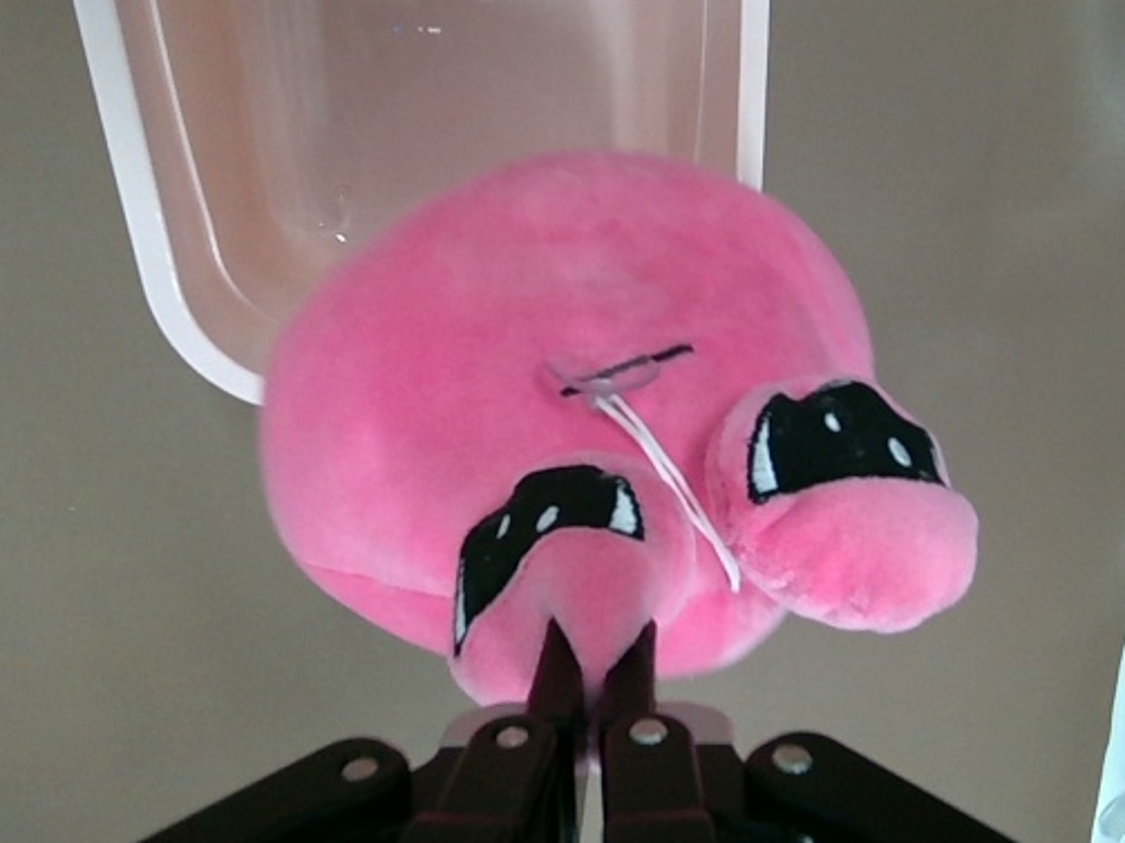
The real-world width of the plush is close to 0.15 m.
